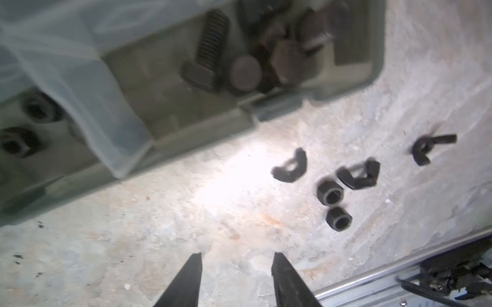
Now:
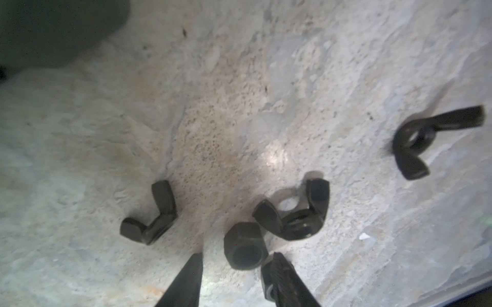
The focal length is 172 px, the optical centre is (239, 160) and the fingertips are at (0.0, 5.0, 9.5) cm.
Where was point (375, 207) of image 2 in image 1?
[397, 183]
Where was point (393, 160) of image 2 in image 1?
[411, 157]
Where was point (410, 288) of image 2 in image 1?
[406, 243]
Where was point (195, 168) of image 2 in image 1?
[317, 147]
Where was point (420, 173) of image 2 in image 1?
[426, 162]
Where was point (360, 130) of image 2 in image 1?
[398, 138]
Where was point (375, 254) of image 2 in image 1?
[391, 214]
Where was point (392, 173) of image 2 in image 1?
[410, 164]
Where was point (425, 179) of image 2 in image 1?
[425, 170]
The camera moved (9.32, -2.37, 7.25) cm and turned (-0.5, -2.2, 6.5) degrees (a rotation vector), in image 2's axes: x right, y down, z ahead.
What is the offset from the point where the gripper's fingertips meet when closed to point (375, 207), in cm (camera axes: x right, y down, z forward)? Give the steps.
Match in image 1: (397, 183)
Lens distortion: small
Without the rotation = (397, 183) rotated by (0.5, 2.2, -6.5) degrees = (411, 163)
Disparity in y = 163 - 207 = -44 px
Pixels from centre = 163 - 160 = 3 px
Depth = (focal length * move down - pixels from centre * move ahead) / disparity = (172 * (-2.37) - 3 * 7.25) / (-44) = (-407.64 - 21.75) / (-44) = -429.39 / (-44) = 9.8 cm
Right of the camera: about 7.8 cm
Down from the camera: about 2.5 cm
Offset = (right, down, depth) - fingertips = (7.8, 2.5, 9.8) - (0.0, 5.0, 9.5) = (7.8, -2.5, 0.3) cm
Between the fingers? no
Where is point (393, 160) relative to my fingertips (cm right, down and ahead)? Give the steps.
Match in image 1: (411, 157)
Lens distortion: small
Without the rotation = (411, 157) rotated by (0.5, 2.2, -6.5) degrees = (423, 135)
Disparity in x = 423 - 393 = 30 px
Pixels from centre = 423 - 239 = 184 px
Depth = (focal length * move right - pixels from centre * move ahead) / disparity = (172 * 9.32 - 184 * 7.25) / 30 = (1603.04 - 1334) / 30 = 269.04 / 30 = 9.0 cm
Right of the camera = (x - centre x) * depth / focal length = (393 - 239) * 9.0 / 172 = 8.1 cm
Down from the camera = (y - centre y) * depth / focal length = (160 - 160) * 9.0 / 172 = 0.0 cm
Offset = (right, down, depth) - fingertips = (8.1, 0.0, 9.0) - (0.0, 5.0, 9.5) = (8.1, -5.0, -0.5) cm
Between the fingers? no
